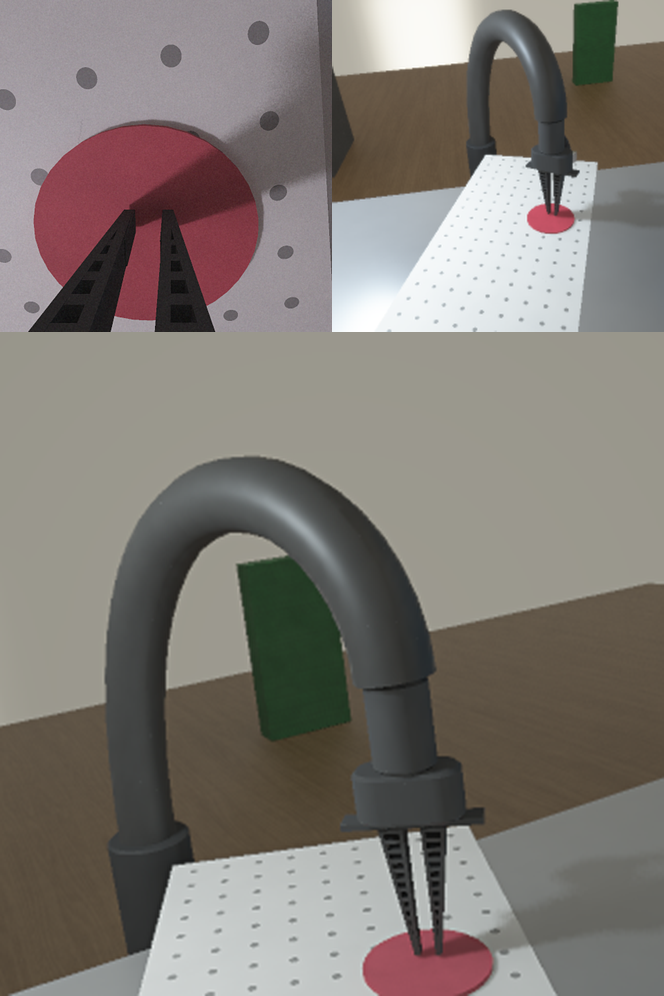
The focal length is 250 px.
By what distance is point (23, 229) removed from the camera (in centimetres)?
12.0

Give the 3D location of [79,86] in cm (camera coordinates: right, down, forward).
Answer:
(-3.4, -3.1, 9.9)

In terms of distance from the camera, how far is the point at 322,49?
94 millimetres

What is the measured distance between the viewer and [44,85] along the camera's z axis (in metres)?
0.100

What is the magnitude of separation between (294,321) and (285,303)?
0.015 metres

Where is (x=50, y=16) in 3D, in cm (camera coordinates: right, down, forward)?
(-4.2, -5.4, 9.2)

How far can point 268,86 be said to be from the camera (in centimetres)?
9.8

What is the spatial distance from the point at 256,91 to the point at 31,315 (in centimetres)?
15.9

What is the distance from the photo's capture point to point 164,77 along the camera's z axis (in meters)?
0.098

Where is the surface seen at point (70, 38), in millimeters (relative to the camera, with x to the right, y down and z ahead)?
(-35, -47, 94)

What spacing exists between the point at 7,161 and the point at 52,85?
0.039 m

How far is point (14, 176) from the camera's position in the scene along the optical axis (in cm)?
11.2

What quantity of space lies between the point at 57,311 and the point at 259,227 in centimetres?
9.3

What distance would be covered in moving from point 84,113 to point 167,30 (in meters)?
0.045

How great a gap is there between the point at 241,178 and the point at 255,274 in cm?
5.7

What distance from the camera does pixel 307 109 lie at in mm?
101

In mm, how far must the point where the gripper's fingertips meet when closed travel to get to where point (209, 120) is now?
50

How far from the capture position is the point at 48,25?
0.305ft

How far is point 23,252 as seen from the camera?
0.408 feet
